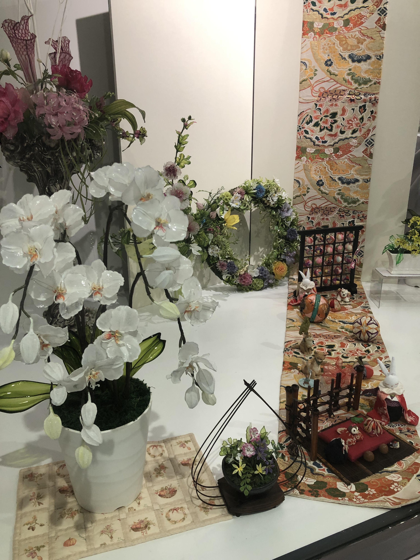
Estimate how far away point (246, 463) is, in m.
0.768
